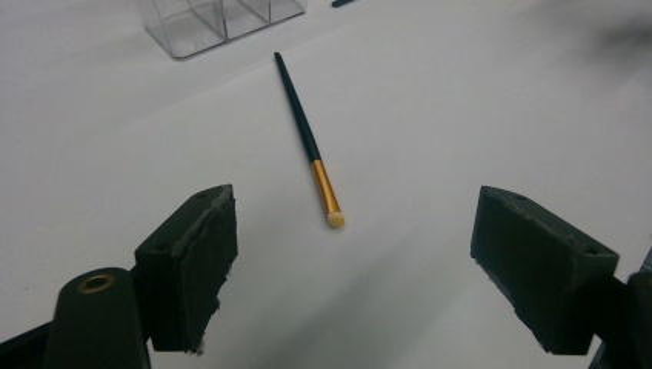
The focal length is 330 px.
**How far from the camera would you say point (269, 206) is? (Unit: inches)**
7.4

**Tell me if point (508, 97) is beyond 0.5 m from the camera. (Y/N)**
N

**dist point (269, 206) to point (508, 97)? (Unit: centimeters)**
21.1

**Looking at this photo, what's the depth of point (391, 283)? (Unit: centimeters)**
17.1

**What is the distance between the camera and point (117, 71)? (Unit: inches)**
9.2

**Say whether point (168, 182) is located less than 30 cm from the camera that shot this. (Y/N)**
Y

